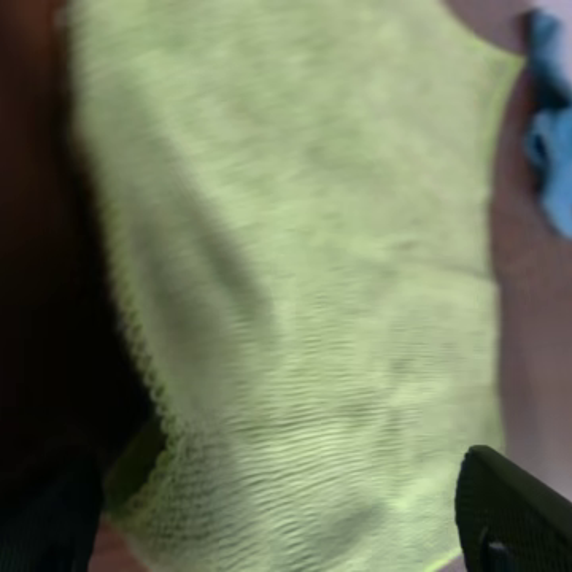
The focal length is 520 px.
Counting only the direction the gripper points, the lime-green cloth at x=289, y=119 is ahead of the jaw tips by 105 mm.
The off-center distance of the lime-green cloth from the gripper centerline is 6 mm right.
The gripper, to aim squarely at the lime-green cloth, must move in the image up.
